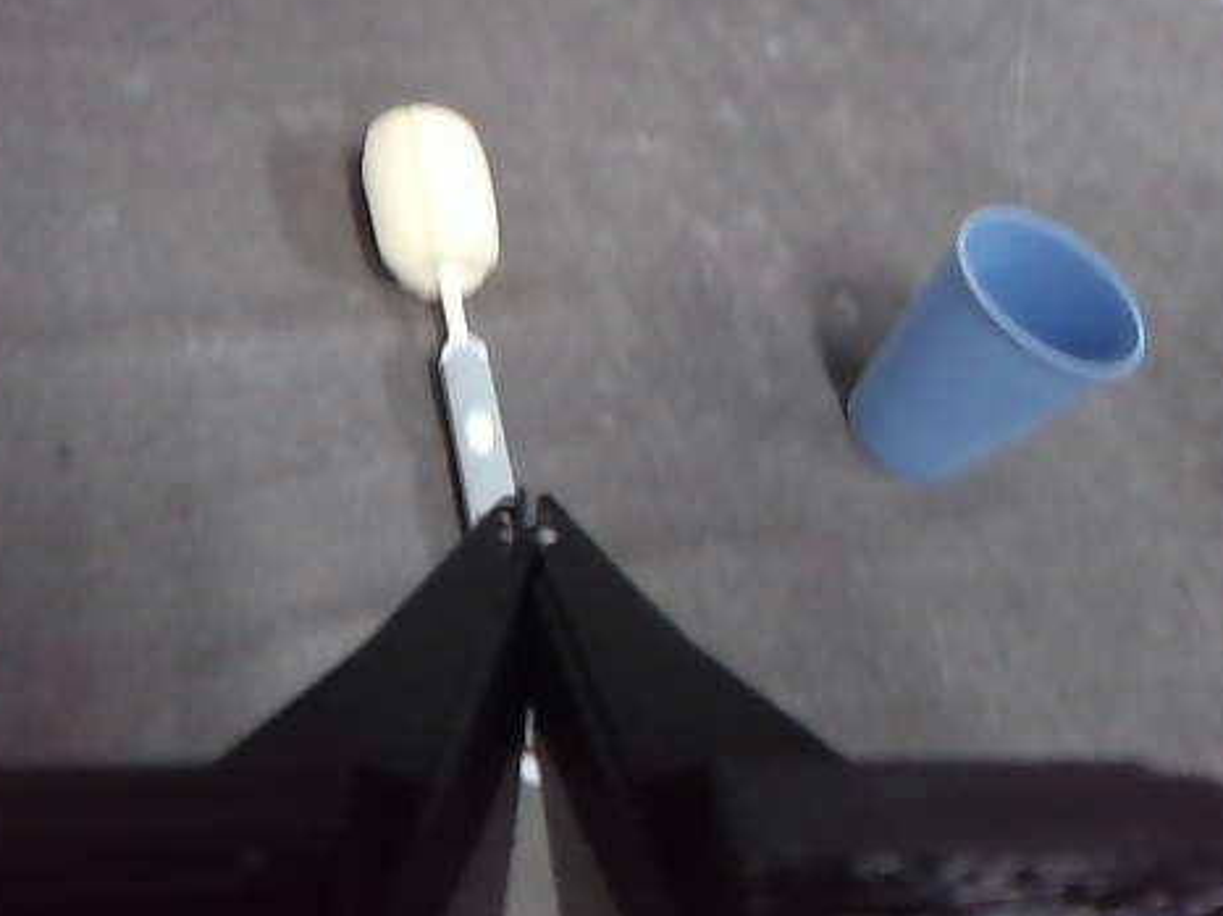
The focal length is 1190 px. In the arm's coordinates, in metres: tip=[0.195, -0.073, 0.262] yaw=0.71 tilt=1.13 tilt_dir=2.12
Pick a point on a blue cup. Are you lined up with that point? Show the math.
Blue cup: pixel (993, 339)
Where the gripper would land if lowered straight down: below the picture
Error right in the picture ≈ 0.242 m
Error up in the picture ≈ 0.223 m
Picture right, in the arm's axes = (cos(yaw), sin(yaw)) = (cos(0.71), sin(0.71)) = (0.758, 0.652)
Picture up, in the arm's axes = (-sin(yaw), cos(yaw)) = (-0.652, 0.758)
Move = error right × picture right + error up × picture up = 0.242 × (0.758, 0.652) + 0.223 × (-0.652, 0.758) = (0.038, 0.327) m
New position = tip + move = (0.195, -0.073) + (0.038, 0.327) = (0.233, 0.254) m
Length of the move = √(0.038² + 0.327²) = 0.329 m
Lined up (within 0.02 m)? 0.329 ≥ 0.02, so no
